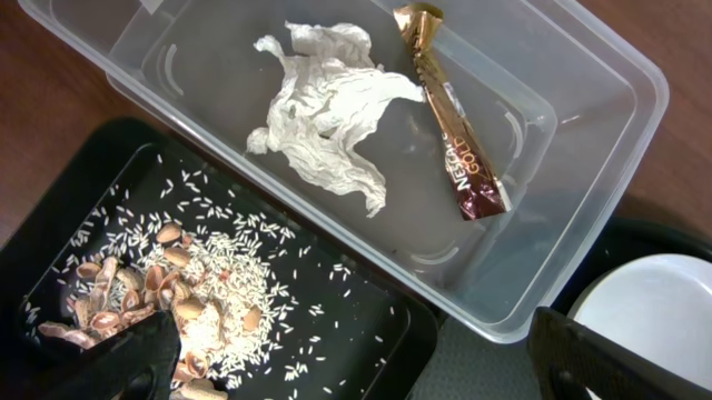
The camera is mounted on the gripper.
By my estimate, the shallow black tray at (335,335) is 0.28 m from the camera.
The camera is separated from point (213,240) by 0.27 m.
The straight-line distance between point (427,49) and the shallow black tray at (335,335) is 0.23 m.
The camera is separated from point (427,49) by 0.27 m.
In camera coordinates, point (464,230) has a depth of 0.29 m.
By my estimate, point (147,220) is 0.27 m from the camera.
From the lens, point (472,370) is about 0.29 m away.
